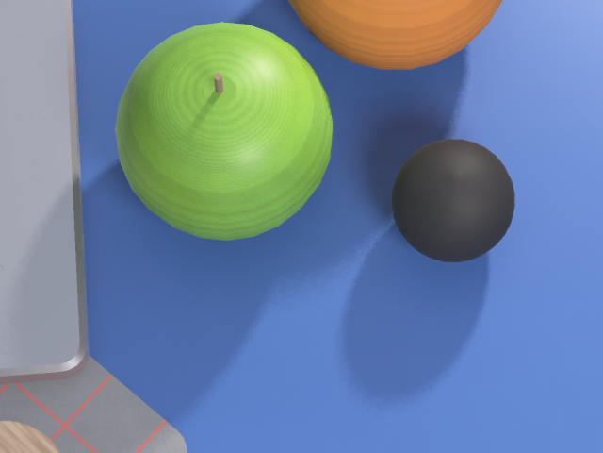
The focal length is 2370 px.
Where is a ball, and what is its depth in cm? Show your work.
Position in the image: (453, 200)
Edge pixels: (392, 200), (514, 200)
Size in the image = 514 - 392 = 122 px
True size ≈ 3.9 cm
Distance from the camera = focal length × true size / size in the image = 2370 × 3.9 / 122 = 75.8 cm
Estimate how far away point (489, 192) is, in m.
0.748
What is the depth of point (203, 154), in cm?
72.9
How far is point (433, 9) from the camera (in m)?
0.751
